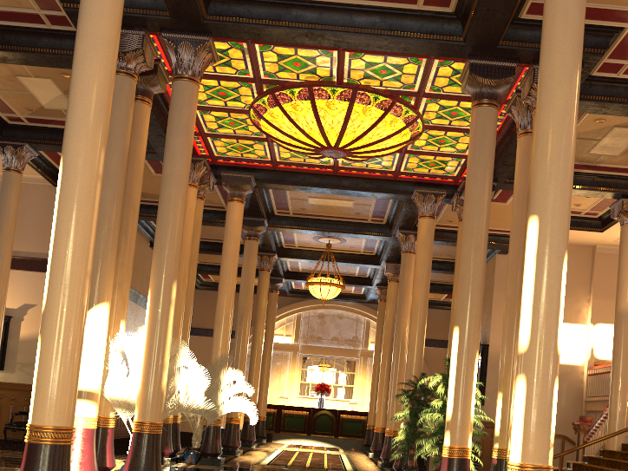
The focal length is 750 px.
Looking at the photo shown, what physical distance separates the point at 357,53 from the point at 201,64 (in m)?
2.17

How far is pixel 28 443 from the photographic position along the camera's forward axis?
5.93m

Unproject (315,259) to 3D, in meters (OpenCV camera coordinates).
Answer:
(0.05, 0.77, 23.61)

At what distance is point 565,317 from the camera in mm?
20189

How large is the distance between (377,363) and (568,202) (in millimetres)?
20569

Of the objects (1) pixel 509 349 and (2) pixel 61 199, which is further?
(1) pixel 509 349

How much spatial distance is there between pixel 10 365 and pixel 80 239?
13.0 m

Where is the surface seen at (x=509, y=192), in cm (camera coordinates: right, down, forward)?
(416, -91, 1631)

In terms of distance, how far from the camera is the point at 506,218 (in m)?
18.3

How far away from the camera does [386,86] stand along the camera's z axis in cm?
1189

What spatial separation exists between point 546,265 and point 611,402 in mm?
9482

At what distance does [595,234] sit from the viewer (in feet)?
63.6

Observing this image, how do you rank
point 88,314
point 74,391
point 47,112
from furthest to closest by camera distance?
point 47,112, point 88,314, point 74,391

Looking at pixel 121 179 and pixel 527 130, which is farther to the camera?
pixel 527 130

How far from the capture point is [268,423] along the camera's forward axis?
27655 mm

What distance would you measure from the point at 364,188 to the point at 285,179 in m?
1.67

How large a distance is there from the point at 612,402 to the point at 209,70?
31.6 ft

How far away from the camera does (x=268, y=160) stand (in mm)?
15700

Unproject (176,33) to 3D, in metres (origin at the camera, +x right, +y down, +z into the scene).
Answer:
(-1.78, -2.53, 10.24)

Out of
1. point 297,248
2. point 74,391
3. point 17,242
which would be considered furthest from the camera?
point 297,248

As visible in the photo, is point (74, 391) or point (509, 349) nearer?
point (74, 391)

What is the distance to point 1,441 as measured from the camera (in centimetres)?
1645

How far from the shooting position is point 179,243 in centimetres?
988
